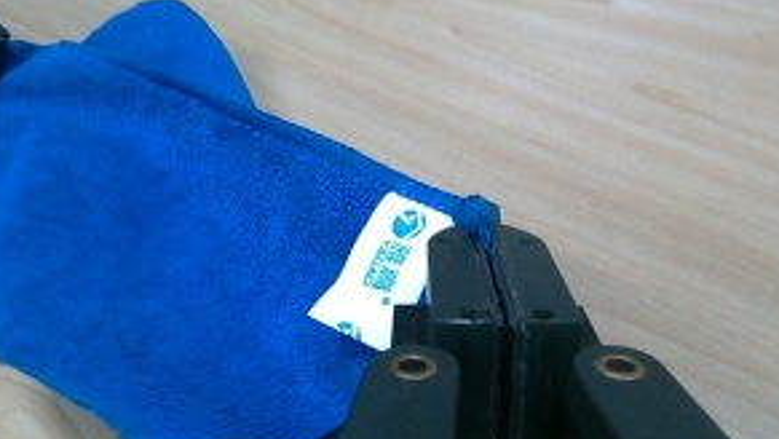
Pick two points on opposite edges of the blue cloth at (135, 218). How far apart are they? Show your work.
Real span ≈ 13.1 cm
Endpoints: (28, 372), (239, 72)
Span in pixels = √((239 - 28)² + (372 - 72)²) = 367 px
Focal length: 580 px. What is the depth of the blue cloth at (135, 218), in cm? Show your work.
Distance = focal length × real span / span in pixels = 580 × 13.1 / 367 = 20.7 cm
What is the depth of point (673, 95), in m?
0.226
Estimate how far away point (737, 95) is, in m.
0.222
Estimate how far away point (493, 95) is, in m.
0.240
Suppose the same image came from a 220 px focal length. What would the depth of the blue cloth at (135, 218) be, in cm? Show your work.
Distance = focal length × real span / span in pixels = 220 × 13.1 / 367 = 7.9 cm
